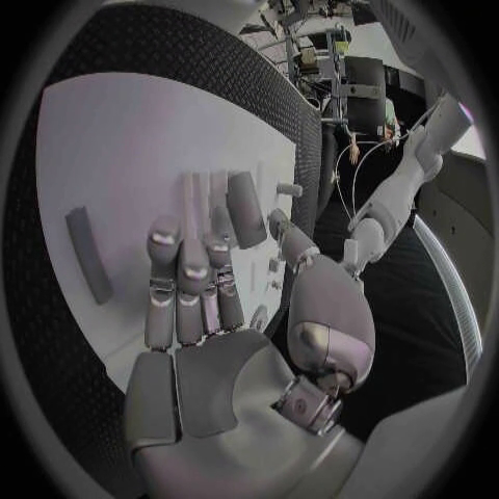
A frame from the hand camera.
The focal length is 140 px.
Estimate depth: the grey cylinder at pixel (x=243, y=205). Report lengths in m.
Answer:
Approximately 0.13 m
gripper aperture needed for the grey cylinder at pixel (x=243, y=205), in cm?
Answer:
Approximately 3 cm
